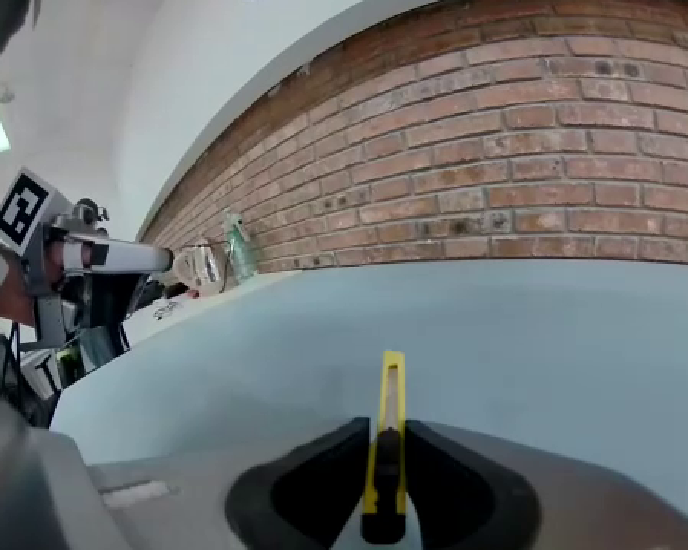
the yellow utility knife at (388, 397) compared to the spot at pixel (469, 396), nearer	yellow utility knife at (388, 397)
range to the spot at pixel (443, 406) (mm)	137
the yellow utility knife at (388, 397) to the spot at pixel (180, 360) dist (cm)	37.4
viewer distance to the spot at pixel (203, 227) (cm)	131.5
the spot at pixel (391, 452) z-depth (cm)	8.3
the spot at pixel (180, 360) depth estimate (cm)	33.1
